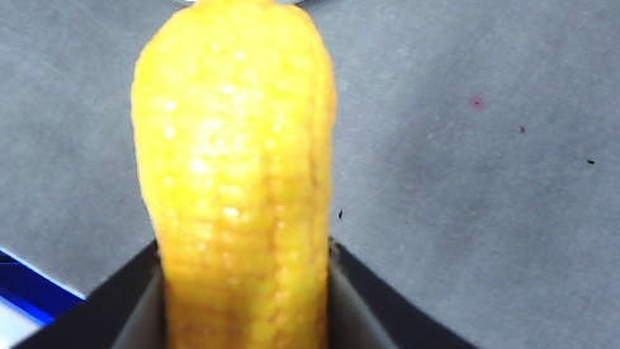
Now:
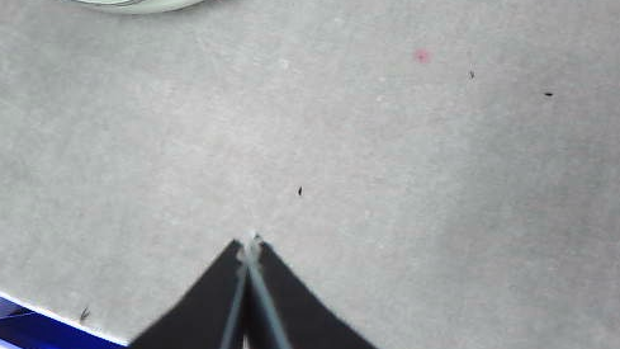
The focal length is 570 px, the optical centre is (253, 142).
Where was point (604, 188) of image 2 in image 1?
out of view
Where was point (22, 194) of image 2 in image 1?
[64, 170]
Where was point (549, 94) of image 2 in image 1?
[591, 162]
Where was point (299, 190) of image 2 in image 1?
[339, 214]
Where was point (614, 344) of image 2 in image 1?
out of view
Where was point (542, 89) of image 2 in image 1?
[585, 156]
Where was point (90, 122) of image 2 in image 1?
hidden
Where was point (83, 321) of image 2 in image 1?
hidden
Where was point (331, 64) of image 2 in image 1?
[389, 94]
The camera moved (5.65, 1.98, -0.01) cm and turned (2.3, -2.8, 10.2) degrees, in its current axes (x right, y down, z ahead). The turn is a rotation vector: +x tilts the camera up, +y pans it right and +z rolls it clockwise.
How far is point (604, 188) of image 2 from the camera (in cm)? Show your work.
Match in image 1: out of view, so can't triangulate
Depth by eye ≈ 38.1 cm
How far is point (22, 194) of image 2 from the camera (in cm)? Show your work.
Match in image 1: (64, 170)
Lens distortion: small
Corrected for the turn = (64, 170) rotated by (-2.3, 2.8, -10.2) degrees = (103, 223)
Shift in x = 103 − 22 = 81 px
Pixels from centre = 103 − 253 = -150 px
Depth = (focal length × move right − pixels from centre × move ahead) / shift = (570 × 5.65 − (-150) × (-0.01)) / 81 = (3220.5 − 1.5) / 81 = 3219 / 81 = 39.7 cm
